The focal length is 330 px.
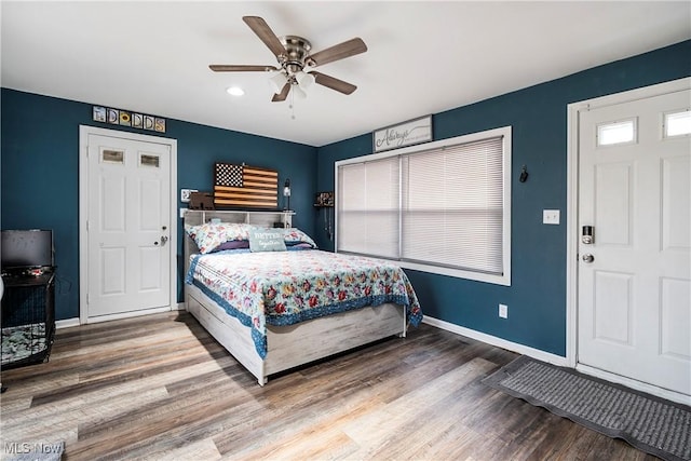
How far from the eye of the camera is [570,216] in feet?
8.69

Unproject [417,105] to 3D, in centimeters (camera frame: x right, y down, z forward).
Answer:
(76, -132, 342)

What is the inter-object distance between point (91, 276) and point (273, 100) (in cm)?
285

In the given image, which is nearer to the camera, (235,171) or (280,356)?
(280,356)

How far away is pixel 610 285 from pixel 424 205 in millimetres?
1860

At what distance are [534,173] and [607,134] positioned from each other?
1.82 ft

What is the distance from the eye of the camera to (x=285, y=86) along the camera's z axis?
2377 millimetres

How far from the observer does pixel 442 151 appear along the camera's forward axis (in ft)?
11.8

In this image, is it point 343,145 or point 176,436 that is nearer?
point 176,436

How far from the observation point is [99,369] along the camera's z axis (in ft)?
8.31

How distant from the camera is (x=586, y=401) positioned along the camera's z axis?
2.18 meters

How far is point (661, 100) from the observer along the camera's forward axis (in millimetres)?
2246

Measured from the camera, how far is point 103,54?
7.89 ft

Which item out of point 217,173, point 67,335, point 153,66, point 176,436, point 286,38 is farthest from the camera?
point 217,173

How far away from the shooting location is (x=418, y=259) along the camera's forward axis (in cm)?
390

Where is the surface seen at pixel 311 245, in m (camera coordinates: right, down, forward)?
(-0.47, 0.21, 4.45)

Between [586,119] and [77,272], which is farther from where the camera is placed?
[77,272]

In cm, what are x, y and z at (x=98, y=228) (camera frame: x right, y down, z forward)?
(-274, -2, 361)

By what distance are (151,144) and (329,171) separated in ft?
8.04

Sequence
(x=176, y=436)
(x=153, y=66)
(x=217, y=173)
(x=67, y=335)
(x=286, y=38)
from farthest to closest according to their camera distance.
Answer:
(x=217, y=173) > (x=67, y=335) > (x=153, y=66) > (x=286, y=38) > (x=176, y=436)

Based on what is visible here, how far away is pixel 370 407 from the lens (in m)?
2.09

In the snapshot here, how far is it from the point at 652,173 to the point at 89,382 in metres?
4.26

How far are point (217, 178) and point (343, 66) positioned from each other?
8.21 ft
